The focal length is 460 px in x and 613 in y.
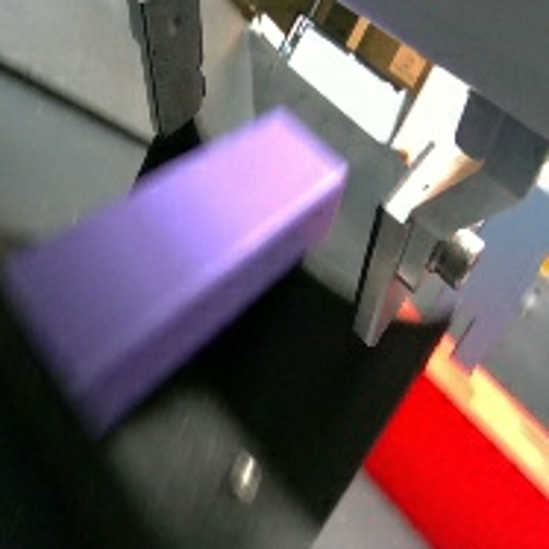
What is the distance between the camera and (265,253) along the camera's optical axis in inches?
5.05

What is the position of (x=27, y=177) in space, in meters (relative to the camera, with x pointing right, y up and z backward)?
(-0.116, 0.034, -0.208)

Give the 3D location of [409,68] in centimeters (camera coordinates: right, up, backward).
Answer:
(106.6, 122.2, -372.3)

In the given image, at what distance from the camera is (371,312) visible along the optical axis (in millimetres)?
139

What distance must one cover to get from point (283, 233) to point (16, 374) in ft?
0.24

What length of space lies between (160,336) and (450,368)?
0.712 ft

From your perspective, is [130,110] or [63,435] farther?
[130,110]

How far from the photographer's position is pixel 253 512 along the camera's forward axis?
13.1 centimetres

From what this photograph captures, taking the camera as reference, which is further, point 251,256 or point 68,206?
point 68,206

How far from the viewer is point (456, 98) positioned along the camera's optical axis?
67.0 cm

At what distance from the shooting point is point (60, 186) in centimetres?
22.6

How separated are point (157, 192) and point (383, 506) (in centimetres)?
15.6

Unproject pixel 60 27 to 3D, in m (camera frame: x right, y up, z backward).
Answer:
(-0.160, 0.138, -0.333)

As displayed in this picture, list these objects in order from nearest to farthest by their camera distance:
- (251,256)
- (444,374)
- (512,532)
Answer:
(251,256)
(512,532)
(444,374)

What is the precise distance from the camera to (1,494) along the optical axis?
0.09m

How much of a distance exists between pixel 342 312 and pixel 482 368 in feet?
1.42

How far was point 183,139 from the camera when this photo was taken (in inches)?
6.91

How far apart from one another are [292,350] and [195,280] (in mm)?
54

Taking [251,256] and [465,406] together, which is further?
[465,406]

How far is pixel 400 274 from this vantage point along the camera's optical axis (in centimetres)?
13.0

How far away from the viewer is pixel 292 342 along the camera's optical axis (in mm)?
153

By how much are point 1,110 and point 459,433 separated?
0.27 meters

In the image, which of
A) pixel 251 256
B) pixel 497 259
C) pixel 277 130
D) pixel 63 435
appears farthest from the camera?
pixel 497 259
